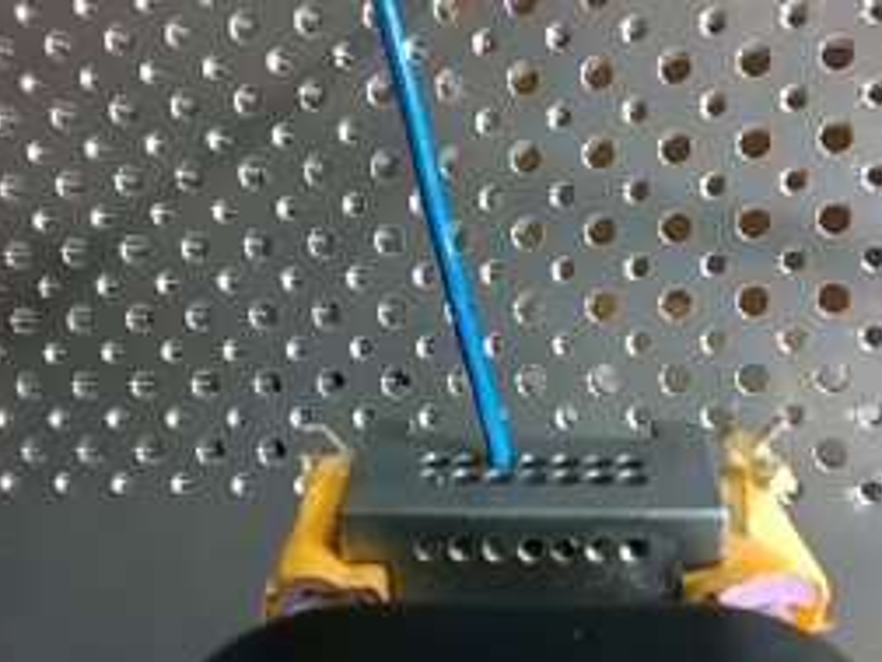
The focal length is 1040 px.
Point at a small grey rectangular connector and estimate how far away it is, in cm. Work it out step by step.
Pixel: (579, 527)
Edges: (344, 513), (726, 513)
Span in the image = 726 − 344 = 382 px
Physical span ≈ 4.4 cm
Distance from the camera = focal length × physical span / span in the image = 1040 × 4.4 / 382 = 12.0 cm
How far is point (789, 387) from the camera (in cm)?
27.6
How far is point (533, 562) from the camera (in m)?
0.122
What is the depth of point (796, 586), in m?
0.118
